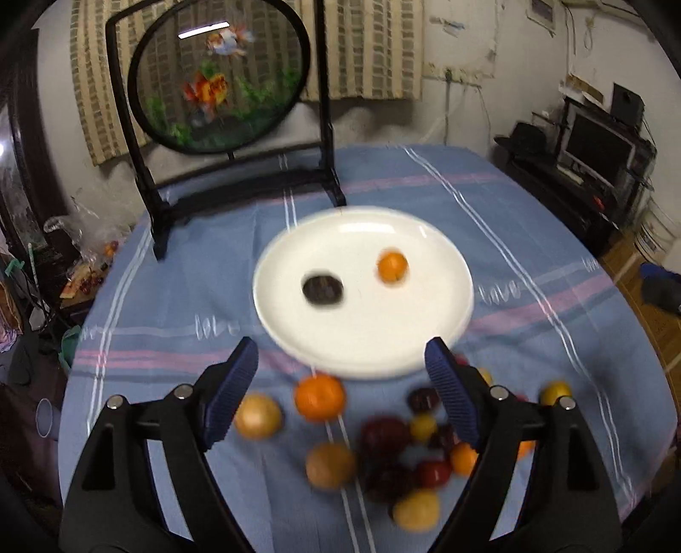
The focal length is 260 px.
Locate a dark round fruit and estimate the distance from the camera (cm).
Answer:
[323, 288], 28.6 cm

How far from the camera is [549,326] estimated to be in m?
0.25

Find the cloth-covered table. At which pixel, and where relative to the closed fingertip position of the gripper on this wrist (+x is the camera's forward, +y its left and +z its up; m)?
[531, 221], offset (0.259, -0.362, 0.125)

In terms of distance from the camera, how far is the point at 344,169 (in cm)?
54.5

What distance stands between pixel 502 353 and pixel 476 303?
0.249 ft

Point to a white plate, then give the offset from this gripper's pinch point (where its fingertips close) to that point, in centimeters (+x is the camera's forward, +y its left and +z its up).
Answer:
(425, 238), offset (21.6, -11.9, 7.9)

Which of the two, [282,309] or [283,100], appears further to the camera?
[283,100]

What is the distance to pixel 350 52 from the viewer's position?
72.7 cm

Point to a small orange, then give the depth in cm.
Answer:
(392, 266), 29.5 cm

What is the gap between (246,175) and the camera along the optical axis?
55.1 cm

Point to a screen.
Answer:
[596,149]

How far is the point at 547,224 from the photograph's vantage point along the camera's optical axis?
38.5 centimetres

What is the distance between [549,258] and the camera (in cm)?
32.6

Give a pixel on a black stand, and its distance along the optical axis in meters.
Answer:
(221, 76), 0.289 meters

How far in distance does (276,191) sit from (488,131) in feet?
4.02

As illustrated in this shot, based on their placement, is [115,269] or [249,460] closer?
[249,460]

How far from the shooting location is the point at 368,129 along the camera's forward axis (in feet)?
3.36

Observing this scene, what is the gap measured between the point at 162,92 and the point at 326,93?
0.892ft

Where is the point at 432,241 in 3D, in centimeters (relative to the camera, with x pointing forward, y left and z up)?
(34.0, -12.6, 3.9)

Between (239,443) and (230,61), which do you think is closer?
(239,443)

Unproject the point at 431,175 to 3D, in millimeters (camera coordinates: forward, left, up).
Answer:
(500, -192, 199)

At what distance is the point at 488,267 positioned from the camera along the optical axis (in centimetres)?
32.7

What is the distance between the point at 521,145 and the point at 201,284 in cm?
132.7
